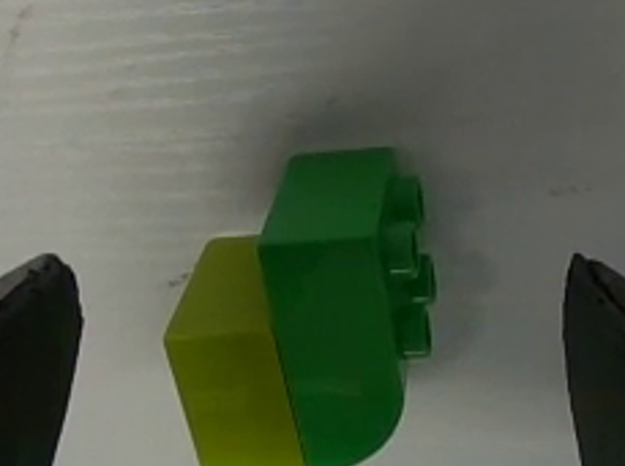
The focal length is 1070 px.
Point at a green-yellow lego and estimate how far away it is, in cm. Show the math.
Pixel: (219, 342)
Edge pixels: (174, 375), (276, 353)
Apparent span = √((276 − 174)² + (375 − 353)²) = 104 px
True span ≈ 1.8 cm
Depth = focal length × true span / apparent span = 1070 × 1.8 / 104 = 18.5 cm
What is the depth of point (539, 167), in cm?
19.0
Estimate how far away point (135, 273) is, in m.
0.21
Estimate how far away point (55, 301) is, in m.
0.14
